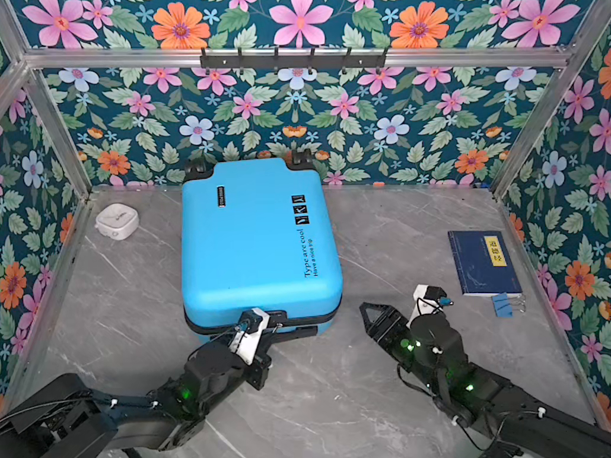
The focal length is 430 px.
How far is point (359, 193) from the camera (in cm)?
121.7
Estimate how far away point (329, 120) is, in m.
1.093
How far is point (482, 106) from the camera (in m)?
1.060
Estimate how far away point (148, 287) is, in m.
1.018
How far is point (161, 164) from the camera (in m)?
1.198
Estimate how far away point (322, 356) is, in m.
0.919
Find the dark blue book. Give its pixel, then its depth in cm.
(484, 258), 106.3 cm
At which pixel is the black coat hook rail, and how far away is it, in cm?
(276, 61), 93.2 cm
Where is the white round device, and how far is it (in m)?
(115, 221), 1.101 m
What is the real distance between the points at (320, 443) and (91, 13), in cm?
95.7
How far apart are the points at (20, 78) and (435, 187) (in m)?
1.083
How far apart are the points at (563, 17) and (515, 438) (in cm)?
83.1
